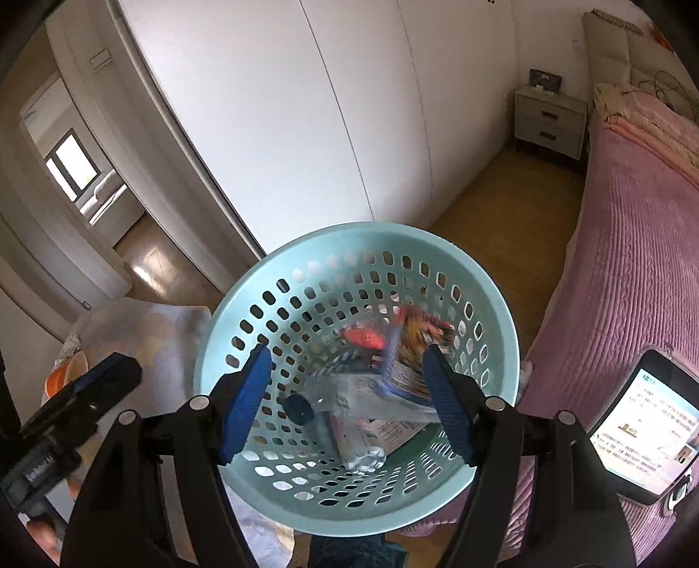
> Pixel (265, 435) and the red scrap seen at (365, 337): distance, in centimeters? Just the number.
17.5
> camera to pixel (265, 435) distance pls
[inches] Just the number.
9.5
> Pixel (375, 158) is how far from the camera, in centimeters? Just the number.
75.0
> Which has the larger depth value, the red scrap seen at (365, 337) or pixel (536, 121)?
pixel (536, 121)
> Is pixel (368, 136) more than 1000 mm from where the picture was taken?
No.
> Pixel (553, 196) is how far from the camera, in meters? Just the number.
1.112
